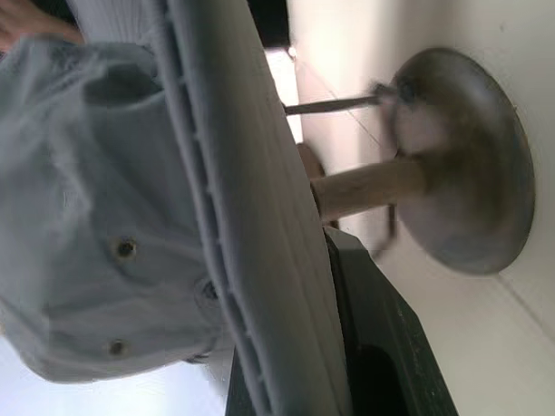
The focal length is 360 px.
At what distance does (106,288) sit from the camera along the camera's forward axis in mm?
106

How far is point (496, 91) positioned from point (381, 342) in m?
0.144

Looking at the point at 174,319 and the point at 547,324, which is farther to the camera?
the point at 547,324

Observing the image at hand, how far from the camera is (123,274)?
10.3 cm

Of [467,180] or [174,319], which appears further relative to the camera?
[467,180]

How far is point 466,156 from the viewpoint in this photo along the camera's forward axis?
0.185 m

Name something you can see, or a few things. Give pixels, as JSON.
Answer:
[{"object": "brim", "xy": [255, 225]}]

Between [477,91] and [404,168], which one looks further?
[404,168]

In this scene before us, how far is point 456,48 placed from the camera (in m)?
0.173

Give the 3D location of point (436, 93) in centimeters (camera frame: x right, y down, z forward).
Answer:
(8.7, -6.3, 19.4)

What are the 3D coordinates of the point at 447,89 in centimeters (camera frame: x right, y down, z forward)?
(8.9, -6.2, 18.5)

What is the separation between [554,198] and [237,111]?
148mm

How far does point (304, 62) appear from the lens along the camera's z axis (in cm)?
43.2

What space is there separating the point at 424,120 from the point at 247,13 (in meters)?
0.159

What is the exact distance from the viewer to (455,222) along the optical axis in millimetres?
206

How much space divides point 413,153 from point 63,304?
0.202m

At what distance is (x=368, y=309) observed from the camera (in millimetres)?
64

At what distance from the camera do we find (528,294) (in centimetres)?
17.8
